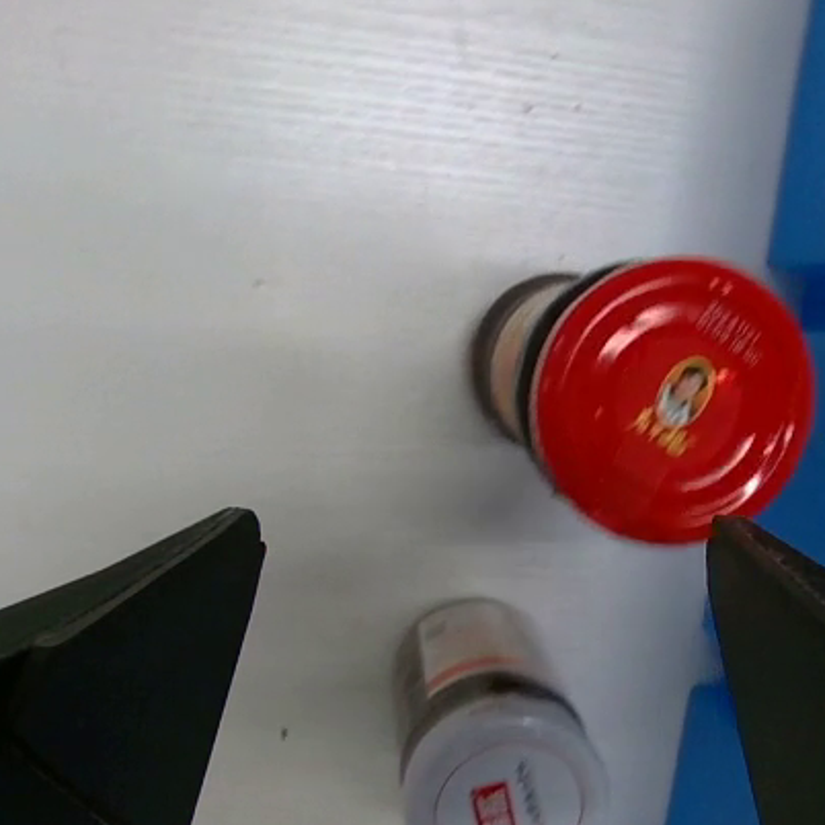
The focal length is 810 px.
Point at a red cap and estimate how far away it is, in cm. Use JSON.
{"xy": [676, 380], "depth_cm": 17.8}
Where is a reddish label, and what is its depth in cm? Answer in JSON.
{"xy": [493, 807], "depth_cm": 23.1}
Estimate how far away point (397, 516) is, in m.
0.309
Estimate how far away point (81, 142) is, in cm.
26.9
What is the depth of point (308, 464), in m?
0.300
